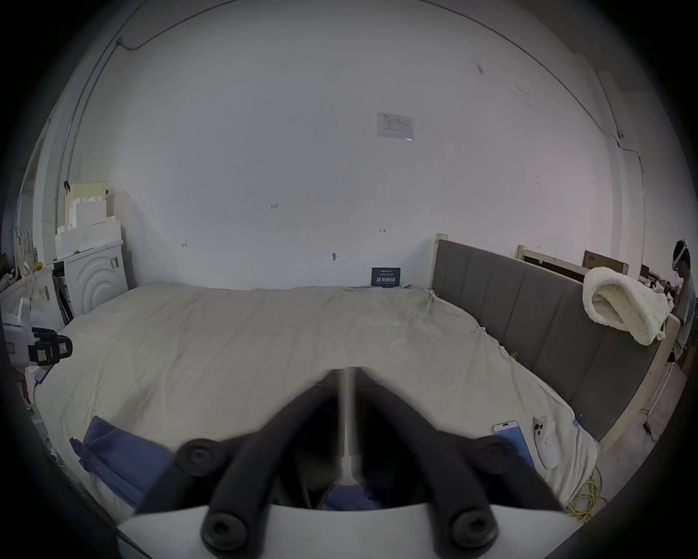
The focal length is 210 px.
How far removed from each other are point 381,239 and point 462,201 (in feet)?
1.977

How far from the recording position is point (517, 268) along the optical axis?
522 mm

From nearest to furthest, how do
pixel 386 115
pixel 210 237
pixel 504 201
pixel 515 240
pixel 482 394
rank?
1. pixel 482 394
2. pixel 386 115
3. pixel 210 237
4. pixel 504 201
5. pixel 515 240

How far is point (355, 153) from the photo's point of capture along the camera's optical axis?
1.006 meters

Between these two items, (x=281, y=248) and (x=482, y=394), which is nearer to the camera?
(x=482, y=394)

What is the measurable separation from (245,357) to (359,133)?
1.190 m

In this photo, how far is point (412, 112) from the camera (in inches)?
37.06

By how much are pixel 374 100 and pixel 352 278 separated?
3.586 feet

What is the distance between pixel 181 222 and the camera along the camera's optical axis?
1000 mm

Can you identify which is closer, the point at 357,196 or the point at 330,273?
the point at 357,196

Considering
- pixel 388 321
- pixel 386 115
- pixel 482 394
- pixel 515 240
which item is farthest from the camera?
pixel 515 240

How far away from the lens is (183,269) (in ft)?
3.553

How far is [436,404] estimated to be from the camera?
395mm

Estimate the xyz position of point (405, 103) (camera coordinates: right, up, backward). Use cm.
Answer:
(34.0, 106.2, -92.0)

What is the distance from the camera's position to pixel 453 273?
2.989ft

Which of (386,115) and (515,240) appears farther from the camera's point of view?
(515,240)

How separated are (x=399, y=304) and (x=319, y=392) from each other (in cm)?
87.8

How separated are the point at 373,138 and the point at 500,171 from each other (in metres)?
0.942

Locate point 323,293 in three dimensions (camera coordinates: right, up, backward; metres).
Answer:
(-0.133, -0.067, -1.063)

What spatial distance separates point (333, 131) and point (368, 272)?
0.840m

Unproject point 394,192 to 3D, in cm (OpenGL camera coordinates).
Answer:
(25.4, 49.7, -108.9)

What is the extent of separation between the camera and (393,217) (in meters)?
1.131

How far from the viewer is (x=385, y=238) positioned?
1.164m
